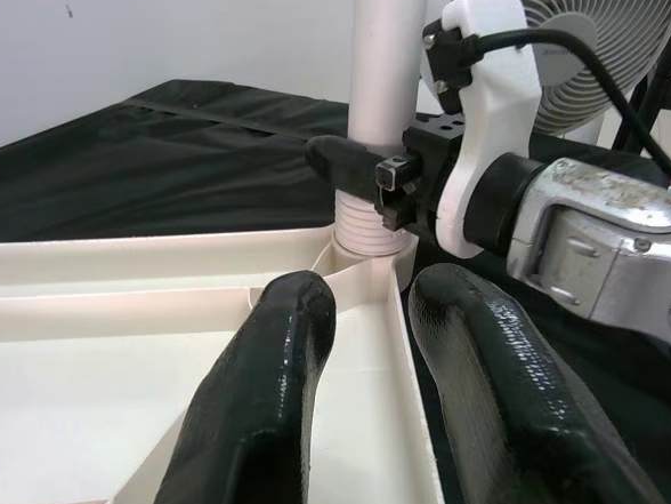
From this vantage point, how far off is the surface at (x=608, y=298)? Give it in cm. 17.0 cm
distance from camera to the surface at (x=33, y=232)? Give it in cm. 34.9 cm
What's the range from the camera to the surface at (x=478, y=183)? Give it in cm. 19.8 cm
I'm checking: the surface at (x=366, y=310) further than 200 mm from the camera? Yes
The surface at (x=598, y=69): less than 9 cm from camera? No
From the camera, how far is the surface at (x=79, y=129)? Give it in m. 0.483 m
